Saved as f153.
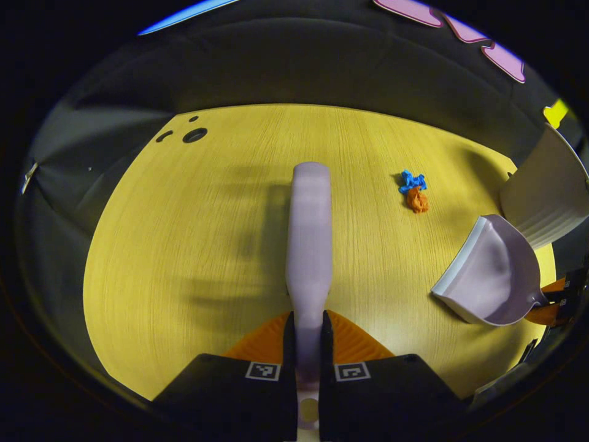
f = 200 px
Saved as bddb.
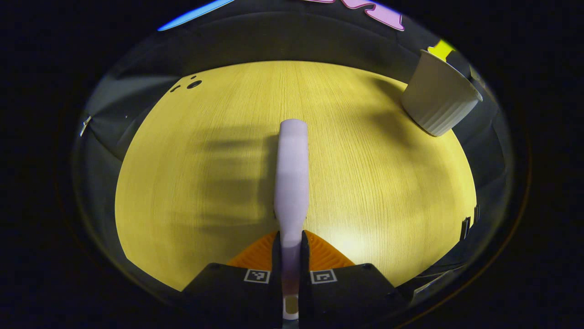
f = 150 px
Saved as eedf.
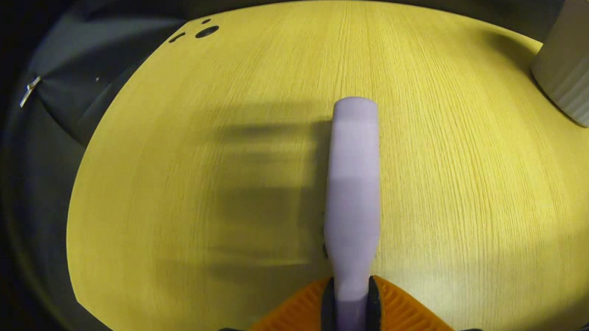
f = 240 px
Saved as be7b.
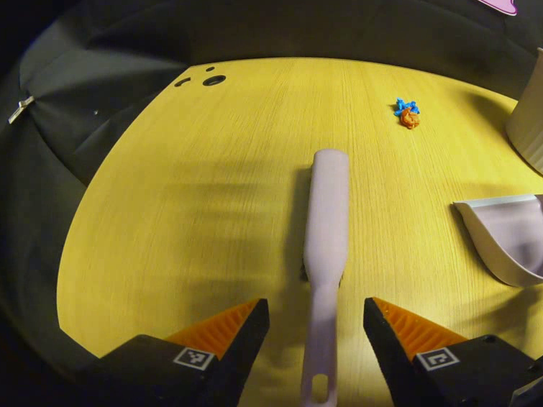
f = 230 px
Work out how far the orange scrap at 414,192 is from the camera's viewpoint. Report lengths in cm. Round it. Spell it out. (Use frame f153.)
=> Twenty-three centimetres
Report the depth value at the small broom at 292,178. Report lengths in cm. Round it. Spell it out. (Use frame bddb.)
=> Fourteen centimetres
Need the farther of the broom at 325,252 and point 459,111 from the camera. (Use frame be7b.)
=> Point 459,111
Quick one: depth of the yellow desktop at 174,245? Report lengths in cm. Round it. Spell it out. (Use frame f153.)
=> Twenty-one centimetres
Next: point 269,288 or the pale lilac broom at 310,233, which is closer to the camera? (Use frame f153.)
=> The pale lilac broom at 310,233
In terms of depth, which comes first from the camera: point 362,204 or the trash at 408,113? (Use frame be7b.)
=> Point 362,204
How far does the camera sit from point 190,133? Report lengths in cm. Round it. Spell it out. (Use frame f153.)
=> Thirty-three centimetres
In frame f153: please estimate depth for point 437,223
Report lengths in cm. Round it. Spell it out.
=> Twenty-three centimetres
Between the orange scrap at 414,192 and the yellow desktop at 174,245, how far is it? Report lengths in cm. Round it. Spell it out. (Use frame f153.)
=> Thirty-three centimetres
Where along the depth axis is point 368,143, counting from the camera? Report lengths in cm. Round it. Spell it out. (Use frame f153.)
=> Thirty centimetres
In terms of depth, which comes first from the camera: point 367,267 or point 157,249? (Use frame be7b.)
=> Point 367,267
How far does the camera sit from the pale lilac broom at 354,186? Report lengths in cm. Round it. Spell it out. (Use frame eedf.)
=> Thirteen centimetres
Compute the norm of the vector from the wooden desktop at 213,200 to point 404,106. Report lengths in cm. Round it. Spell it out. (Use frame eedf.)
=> Twenty-four centimetres
